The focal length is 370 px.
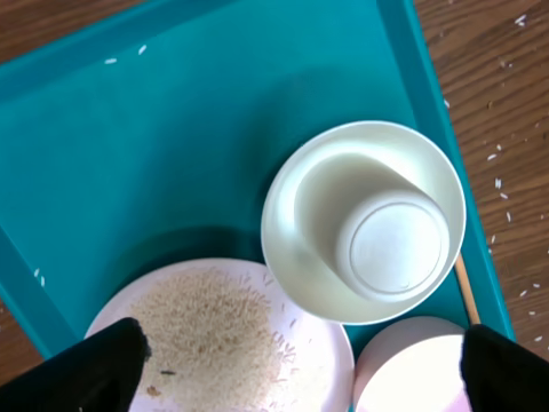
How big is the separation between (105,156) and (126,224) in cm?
4.5

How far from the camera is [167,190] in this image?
0.807 feet

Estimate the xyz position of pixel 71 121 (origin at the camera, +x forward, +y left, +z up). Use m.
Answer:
(0.234, 0.122, 0.051)

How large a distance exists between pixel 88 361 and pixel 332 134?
15.1cm

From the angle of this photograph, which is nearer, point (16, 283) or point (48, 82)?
point (48, 82)

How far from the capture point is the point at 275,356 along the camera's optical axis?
269 millimetres

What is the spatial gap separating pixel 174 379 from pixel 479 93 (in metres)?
0.29

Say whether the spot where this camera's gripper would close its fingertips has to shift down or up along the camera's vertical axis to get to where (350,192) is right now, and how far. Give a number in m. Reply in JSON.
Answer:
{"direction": "up", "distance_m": 0.040}

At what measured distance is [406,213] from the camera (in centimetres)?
16.5

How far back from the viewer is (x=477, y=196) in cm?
25.6

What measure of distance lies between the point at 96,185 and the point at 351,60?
17.9 centimetres

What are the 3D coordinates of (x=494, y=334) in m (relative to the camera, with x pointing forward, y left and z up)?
(0.080, -0.050, -0.029)

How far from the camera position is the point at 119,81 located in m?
0.23

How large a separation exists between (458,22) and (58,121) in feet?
0.84

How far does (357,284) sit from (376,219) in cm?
3.3

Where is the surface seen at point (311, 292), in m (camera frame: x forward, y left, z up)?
(0.214, -0.022, -0.050)

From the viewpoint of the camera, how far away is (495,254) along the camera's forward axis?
0.874 feet

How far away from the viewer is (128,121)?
23.5 cm

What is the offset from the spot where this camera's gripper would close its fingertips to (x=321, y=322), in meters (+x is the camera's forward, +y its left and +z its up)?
(0.166, -0.027, -0.048)

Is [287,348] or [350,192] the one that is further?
[287,348]

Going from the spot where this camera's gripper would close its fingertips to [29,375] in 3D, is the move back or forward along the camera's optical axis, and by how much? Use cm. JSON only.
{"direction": "back", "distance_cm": 2.8}

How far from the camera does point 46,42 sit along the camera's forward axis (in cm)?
22.8

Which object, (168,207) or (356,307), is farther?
(168,207)

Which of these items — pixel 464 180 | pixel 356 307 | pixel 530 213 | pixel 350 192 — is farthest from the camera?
pixel 530 213

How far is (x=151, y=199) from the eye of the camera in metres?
0.25

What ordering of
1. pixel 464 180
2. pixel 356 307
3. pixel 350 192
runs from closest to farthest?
pixel 350 192
pixel 356 307
pixel 464 180

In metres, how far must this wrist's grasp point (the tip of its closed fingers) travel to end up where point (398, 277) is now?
0.09
